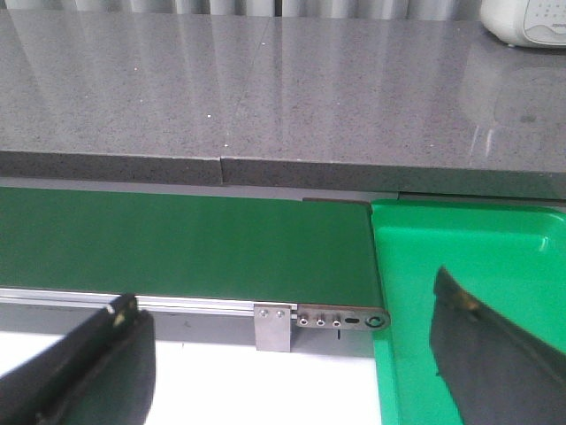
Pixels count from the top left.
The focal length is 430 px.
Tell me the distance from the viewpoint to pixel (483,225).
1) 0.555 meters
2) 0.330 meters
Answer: 1
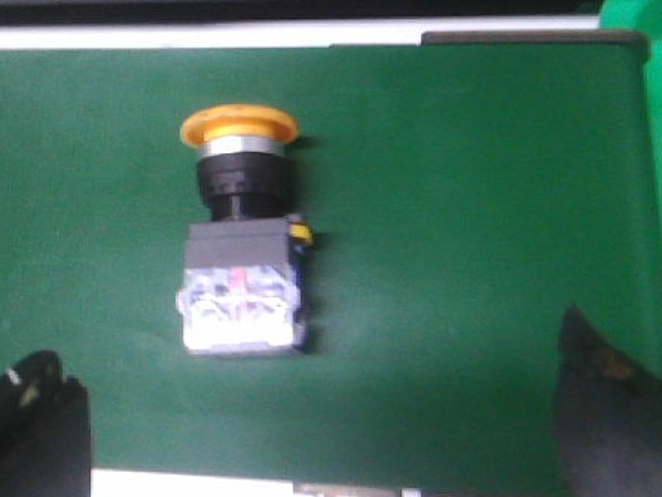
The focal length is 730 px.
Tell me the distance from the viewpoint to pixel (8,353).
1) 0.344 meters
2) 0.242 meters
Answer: 2
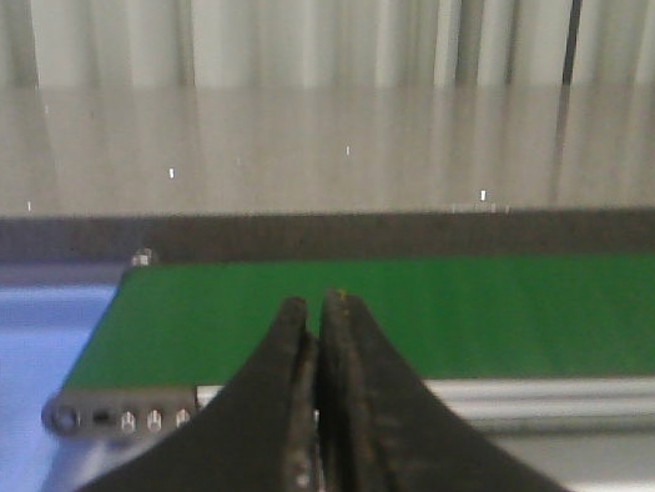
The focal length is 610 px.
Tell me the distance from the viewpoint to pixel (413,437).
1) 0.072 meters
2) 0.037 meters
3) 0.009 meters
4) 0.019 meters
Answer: 1
